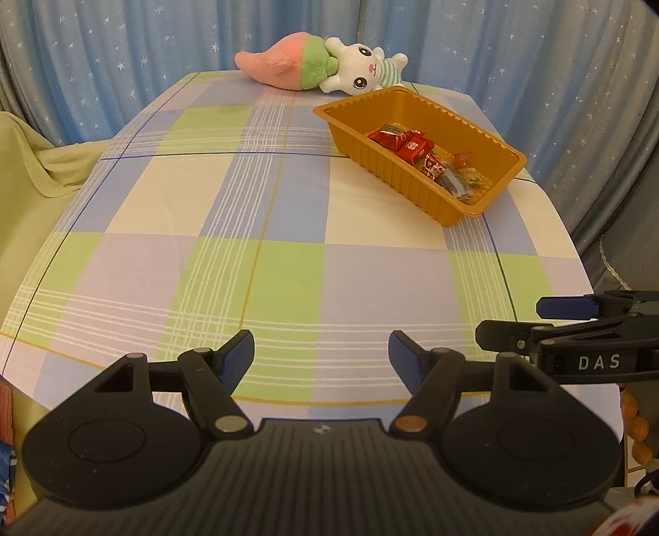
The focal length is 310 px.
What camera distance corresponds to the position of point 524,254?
0.348 m

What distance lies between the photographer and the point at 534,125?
74.9cm

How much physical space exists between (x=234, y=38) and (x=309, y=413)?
2.957 feet

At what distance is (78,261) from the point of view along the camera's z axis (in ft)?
1.005

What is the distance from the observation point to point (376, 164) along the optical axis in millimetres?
395

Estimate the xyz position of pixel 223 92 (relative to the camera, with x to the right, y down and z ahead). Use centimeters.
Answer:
(-22.2, -37.9, 59.3)

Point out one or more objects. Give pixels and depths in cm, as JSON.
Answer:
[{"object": "orange plastic tray", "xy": [490, 197], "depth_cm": 31.4}, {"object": "plush toy", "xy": [330, 72], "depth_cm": 54.7}]

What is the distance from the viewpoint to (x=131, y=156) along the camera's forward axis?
0.439 metres

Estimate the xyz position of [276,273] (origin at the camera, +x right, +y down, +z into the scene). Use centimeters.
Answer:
(-4.7, 1.2, 31.6)

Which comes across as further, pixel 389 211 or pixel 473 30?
pixel 473 30

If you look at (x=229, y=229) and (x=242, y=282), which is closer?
(x=242, y=282)

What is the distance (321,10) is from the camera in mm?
573

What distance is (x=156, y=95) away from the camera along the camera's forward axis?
0.805 metres

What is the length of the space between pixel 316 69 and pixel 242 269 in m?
0.450

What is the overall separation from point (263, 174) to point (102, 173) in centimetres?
29.6

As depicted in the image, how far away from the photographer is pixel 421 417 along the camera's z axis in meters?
0.062

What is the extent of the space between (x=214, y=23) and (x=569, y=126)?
4.075 ft

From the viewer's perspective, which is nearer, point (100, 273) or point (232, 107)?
point (100, 273)
